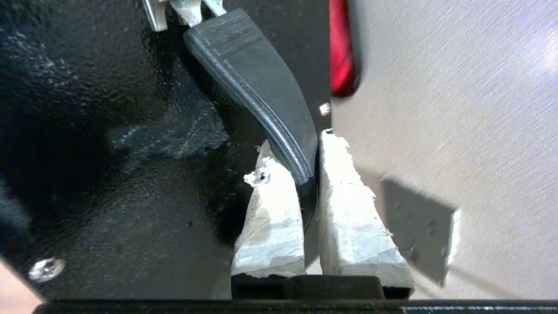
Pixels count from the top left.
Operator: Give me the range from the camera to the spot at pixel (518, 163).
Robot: about 21.2cm
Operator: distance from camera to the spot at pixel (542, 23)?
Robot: about 15.5cm
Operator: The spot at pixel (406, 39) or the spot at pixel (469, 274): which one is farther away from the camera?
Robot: the spot at pixel (469, 274)
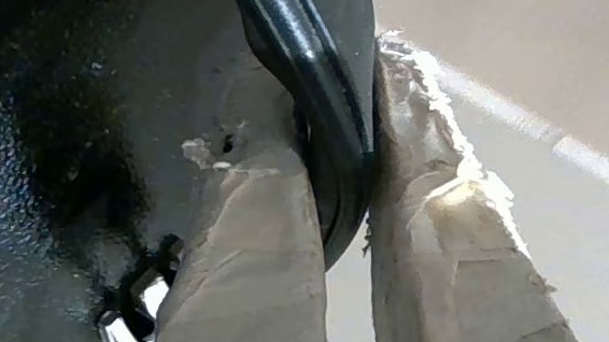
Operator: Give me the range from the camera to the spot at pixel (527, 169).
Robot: about 50.5cm
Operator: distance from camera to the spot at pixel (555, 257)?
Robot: about 49.2cm
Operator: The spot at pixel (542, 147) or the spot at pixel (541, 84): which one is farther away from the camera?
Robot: the spot at pixel (542, 147)
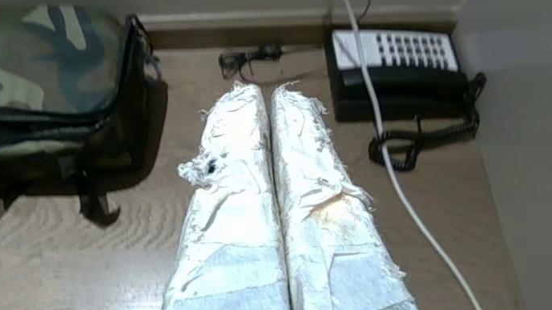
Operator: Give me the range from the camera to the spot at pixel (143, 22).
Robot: about 85.0cm
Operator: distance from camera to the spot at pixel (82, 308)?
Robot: about 69.2cm
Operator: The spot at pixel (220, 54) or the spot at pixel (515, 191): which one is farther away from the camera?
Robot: the spot at pixel (220, 54)
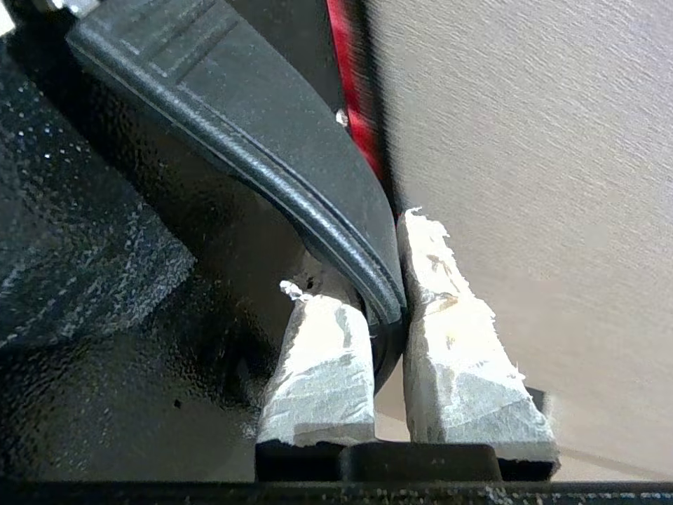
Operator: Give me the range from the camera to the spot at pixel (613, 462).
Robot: about 40.7cm
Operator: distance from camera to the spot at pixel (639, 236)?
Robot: about 20.3cm
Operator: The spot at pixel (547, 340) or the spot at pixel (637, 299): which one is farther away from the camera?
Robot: the spot at pixel (547, 340)
